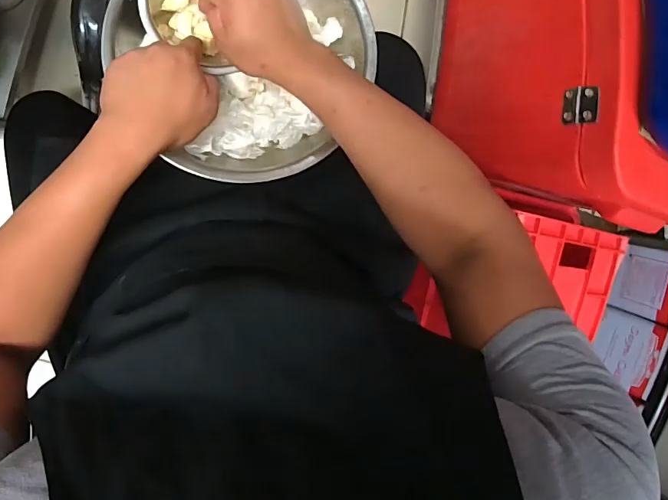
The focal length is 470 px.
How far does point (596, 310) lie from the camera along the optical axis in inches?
32.58

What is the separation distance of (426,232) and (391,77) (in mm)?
330

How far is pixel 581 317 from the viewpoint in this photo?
818 millimetres

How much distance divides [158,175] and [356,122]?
239 millimetres

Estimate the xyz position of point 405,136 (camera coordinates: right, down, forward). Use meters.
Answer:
(0.067, -0.100, 0.418)

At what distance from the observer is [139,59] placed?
0.376 metres

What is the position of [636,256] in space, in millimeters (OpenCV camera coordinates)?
(1107, 80, 1456)

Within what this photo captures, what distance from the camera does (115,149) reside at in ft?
1.155

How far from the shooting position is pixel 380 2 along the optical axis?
3.655ft

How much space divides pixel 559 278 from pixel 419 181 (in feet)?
1.639

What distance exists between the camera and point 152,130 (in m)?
0.371

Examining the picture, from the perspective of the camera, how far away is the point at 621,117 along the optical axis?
0.501 m

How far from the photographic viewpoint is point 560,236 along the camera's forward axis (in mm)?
754

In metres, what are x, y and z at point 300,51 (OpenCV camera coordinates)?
(-0.027, -0.190, 0.425)

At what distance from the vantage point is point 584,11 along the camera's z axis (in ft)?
1.775
